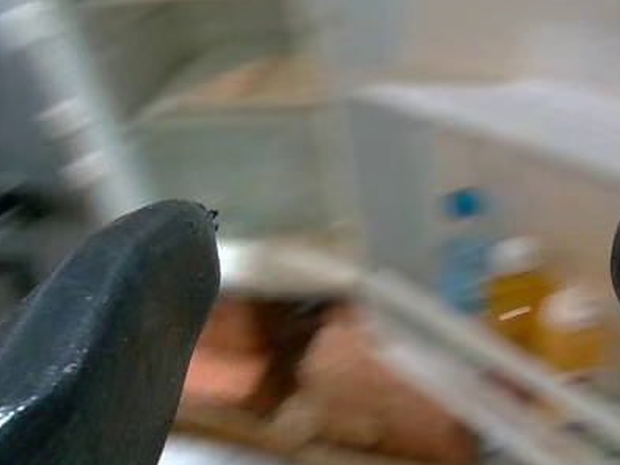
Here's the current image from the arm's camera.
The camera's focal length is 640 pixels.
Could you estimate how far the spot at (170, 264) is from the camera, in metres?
0.084 m
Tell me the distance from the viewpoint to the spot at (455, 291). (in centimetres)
62.0 cm
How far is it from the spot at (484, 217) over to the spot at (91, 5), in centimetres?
59.7 cm
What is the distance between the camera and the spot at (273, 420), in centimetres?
103.3 cm
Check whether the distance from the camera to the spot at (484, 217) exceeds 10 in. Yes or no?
yes
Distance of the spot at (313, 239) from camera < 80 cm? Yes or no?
no
